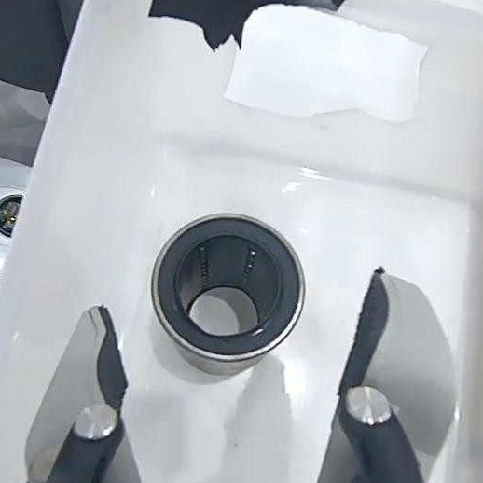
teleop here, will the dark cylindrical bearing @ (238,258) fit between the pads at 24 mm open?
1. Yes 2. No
2
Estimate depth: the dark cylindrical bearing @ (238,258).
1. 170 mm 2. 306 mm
1
